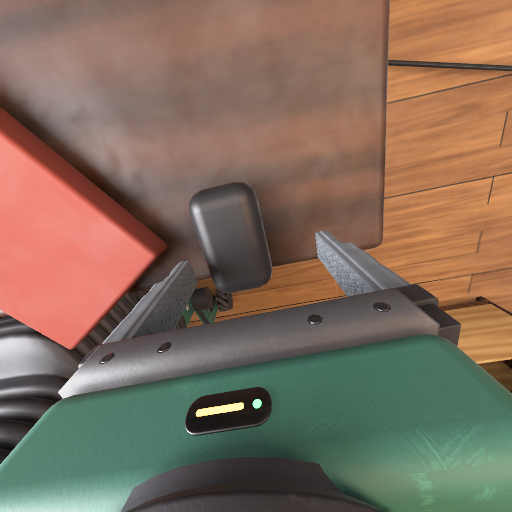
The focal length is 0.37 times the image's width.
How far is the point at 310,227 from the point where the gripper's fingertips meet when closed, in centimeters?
6.7

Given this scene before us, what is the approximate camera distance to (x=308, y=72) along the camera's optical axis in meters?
0.161

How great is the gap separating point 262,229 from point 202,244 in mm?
54

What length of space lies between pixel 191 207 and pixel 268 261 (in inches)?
3.17

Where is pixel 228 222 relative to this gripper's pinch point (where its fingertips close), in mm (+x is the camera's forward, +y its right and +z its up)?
(-16, -20, 29)

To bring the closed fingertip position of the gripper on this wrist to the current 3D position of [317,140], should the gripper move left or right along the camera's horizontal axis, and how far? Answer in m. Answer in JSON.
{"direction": "right", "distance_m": 0.054}

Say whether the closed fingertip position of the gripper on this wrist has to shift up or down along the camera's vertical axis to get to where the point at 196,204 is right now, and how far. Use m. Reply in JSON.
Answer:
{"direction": "up", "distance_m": 0.043}

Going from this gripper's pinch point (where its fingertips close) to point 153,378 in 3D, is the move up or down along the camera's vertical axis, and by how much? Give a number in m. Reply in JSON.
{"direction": "down", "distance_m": 0.033}

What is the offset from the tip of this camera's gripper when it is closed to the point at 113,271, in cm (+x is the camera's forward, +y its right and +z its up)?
(0.5, -12.8, -1.2)

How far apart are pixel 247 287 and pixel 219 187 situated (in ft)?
0.299

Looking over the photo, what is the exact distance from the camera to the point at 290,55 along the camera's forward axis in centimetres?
15.7

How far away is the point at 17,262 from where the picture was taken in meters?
0.187

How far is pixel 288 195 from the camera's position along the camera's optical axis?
19.6cm

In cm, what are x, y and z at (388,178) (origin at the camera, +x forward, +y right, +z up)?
(90.5, 57.1, 33.4)

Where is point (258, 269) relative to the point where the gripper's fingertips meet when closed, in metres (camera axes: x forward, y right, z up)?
(0.001, 0.004, -0.010)

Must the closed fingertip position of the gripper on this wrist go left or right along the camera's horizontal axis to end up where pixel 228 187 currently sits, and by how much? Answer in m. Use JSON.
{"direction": "left", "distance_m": 0.020}

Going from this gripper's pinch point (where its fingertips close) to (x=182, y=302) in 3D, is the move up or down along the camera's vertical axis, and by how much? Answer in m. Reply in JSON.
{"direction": "down", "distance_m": 0.032}

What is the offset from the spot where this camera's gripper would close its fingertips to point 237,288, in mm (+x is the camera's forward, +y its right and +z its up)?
(10, -15, -28)

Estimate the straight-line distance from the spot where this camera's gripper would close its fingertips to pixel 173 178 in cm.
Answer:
10.3

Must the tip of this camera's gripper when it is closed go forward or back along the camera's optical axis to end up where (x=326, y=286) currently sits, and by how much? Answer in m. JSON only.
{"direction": "forward", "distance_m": 0.922}
